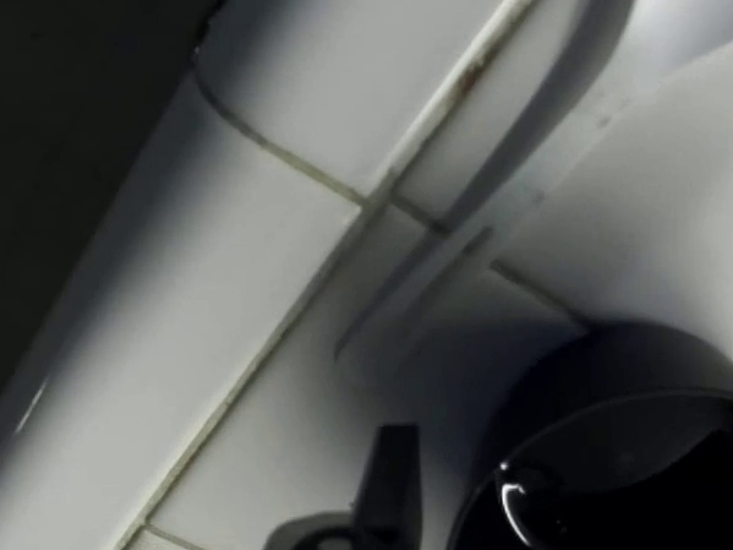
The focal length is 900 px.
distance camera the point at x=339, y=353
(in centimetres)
20.1

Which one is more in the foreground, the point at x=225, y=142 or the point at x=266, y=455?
point at x=225, y=142

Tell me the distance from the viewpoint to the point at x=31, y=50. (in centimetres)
118.5

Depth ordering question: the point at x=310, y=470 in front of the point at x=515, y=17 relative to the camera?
no

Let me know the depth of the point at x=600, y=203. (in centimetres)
17.7

